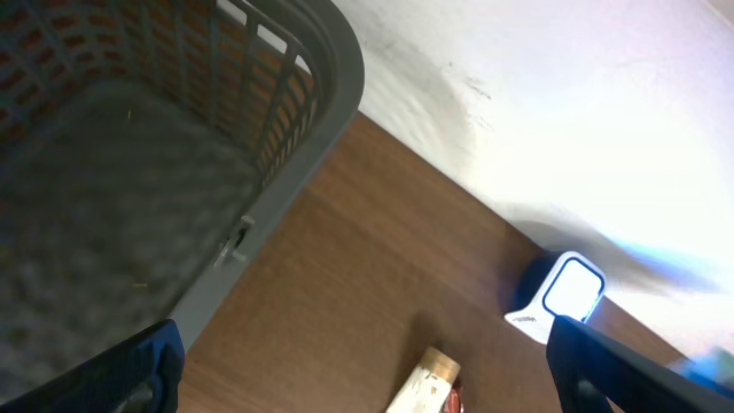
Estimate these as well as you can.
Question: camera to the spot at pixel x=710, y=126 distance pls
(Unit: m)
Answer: 0.333 meters

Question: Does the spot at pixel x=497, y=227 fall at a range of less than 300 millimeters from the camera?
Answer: no

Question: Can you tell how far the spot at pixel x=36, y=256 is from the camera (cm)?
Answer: 36.5 centimeters

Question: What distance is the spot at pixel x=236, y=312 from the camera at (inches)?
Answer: 17.5 inches

